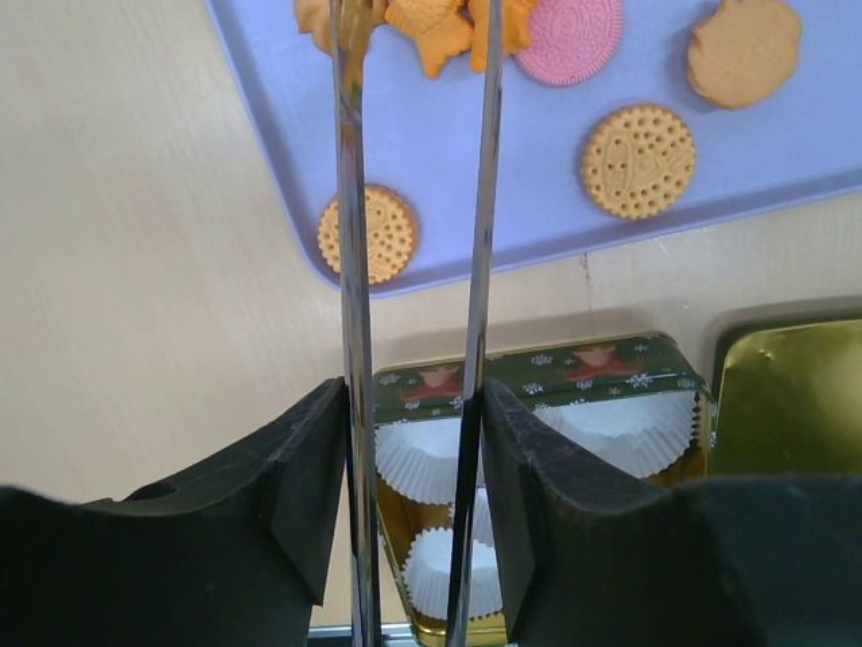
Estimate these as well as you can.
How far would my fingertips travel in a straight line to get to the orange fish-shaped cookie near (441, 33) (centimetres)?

14.2

